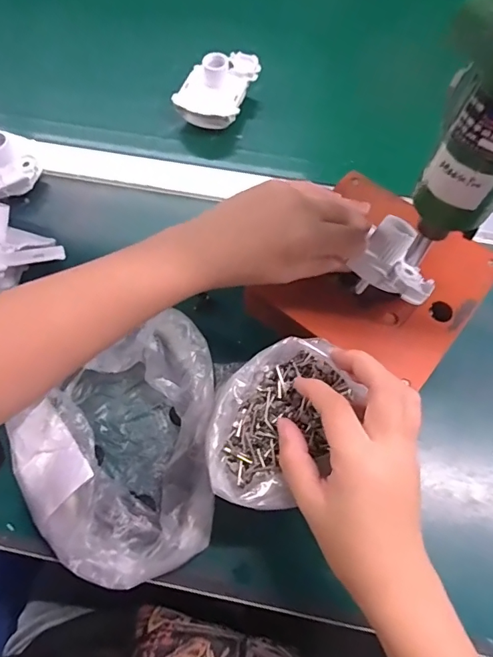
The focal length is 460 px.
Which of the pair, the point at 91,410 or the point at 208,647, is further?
the point at 91,410

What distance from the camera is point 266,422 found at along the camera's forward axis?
304mm

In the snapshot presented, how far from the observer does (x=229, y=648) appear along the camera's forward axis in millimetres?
302

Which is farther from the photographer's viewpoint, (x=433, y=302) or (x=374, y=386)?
(x=433, y=302)

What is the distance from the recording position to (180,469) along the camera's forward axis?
13.47 inches

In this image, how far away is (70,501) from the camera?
333 mm

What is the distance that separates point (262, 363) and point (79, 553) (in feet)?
0.61

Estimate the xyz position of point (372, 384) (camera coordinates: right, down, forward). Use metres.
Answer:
(0.072, 0.032, 0.266)

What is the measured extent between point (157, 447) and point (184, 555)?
0.09m

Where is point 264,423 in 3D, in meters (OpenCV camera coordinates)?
(0.012, 0.062, 0.305)

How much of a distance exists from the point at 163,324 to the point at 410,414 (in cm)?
19.7

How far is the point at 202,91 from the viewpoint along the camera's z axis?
0.50 metres

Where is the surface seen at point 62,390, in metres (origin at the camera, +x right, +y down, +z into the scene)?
(-0.151, 0.051, 0.381)

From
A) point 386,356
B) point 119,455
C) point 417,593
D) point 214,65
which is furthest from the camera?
point 214,65

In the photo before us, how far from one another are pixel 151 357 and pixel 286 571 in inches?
7.42

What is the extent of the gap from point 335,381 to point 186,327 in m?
0.13

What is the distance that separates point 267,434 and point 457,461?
0.18 metres

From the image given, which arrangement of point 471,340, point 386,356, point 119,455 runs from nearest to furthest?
point 386,356, point 119,455, point 471,340

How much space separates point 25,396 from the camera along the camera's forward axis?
0.29m

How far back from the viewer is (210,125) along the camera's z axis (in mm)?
502

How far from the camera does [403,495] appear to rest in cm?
24.7

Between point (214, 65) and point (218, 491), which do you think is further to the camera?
point (214, 65)

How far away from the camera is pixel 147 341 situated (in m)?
0.37
